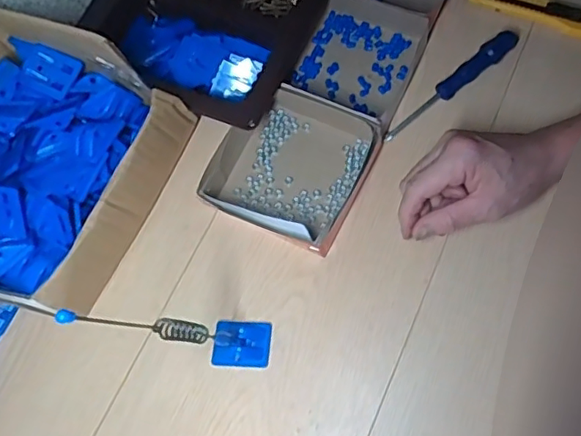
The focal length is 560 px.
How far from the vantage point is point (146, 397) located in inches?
18.38

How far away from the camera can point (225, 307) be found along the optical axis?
0.476 metres

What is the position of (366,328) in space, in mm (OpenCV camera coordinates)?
(62, 89, 447)

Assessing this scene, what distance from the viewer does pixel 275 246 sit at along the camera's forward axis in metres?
0.481

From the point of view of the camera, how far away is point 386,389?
42.9 cm

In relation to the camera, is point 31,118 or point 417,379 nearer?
point 417,379

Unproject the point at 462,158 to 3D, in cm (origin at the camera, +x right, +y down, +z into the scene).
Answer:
(12.8, -4.4, 39.7)

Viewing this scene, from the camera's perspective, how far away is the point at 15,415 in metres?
0.482

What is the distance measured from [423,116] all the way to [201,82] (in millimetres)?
204

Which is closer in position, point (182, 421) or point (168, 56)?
point (182, 421)

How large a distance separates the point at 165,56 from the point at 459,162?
0.288 metres

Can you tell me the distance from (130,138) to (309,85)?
0.541 feet

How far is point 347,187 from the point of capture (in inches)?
19.15

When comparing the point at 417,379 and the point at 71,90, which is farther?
the point at 71,90

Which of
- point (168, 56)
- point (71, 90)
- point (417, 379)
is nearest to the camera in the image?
point (417, 379)

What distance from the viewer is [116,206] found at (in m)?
0.460

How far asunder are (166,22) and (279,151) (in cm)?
16.9

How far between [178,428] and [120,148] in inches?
8.84

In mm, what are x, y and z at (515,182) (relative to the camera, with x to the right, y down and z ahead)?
(173, -28, 407)

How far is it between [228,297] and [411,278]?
0.153m

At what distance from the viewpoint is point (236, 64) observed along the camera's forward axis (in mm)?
512

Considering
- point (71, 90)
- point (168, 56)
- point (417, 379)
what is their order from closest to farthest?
point (417, 379) < point (71, 90) < point (168, 56)

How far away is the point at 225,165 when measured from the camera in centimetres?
49.8
